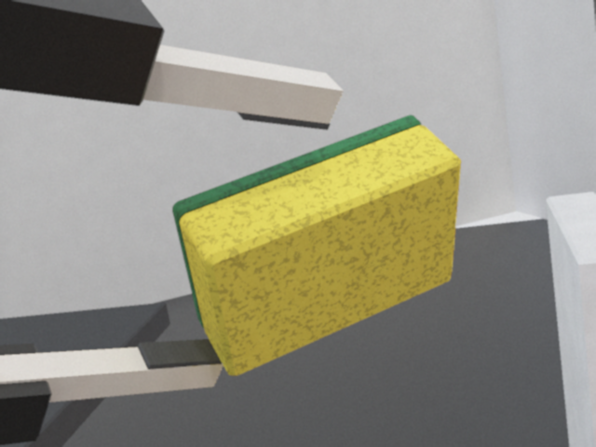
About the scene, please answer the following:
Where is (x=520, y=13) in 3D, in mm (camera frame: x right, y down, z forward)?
(1082, -1023, 4002)

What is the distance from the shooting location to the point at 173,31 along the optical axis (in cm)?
369.3

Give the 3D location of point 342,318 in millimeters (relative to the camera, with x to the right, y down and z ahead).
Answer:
(16, 34, 289)

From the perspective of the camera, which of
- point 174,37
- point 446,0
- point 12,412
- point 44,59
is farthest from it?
point 446,0

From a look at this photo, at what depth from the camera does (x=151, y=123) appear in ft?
12.229

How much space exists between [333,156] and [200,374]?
0.089 metres

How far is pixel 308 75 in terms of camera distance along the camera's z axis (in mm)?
238

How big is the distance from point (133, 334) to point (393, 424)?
162.9 centimetres

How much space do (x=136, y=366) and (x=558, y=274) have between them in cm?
83.6

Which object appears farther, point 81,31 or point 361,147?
point 361,147

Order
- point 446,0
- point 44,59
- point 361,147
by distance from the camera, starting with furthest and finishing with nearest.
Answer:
point 446,0, point 361,147, point 44,59

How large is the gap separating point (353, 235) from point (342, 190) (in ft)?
0.051

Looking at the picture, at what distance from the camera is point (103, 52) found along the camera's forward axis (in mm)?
190

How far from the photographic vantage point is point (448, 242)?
29.1 centimetres

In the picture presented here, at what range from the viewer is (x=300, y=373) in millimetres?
2786

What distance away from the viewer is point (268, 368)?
2.878 metres

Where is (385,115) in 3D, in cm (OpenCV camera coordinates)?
(43.4, -53.6, 409.3)

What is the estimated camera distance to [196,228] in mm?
252

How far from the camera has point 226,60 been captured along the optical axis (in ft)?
0.734

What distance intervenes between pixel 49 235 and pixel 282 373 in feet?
4.697

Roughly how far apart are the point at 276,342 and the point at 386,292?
44 mm

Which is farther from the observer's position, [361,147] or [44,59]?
[361,147]
